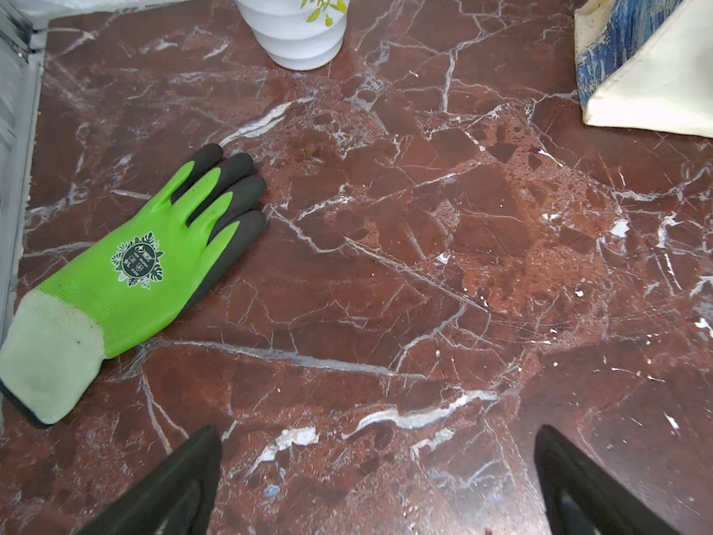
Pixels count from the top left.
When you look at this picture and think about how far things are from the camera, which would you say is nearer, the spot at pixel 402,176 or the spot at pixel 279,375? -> spot at pixel 279,375
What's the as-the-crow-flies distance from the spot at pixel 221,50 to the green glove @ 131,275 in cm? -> 25.2
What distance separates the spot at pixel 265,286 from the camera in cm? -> 27.8
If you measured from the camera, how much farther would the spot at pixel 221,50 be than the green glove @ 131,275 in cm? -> 9.0
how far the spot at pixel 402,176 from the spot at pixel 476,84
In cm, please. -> 13.8
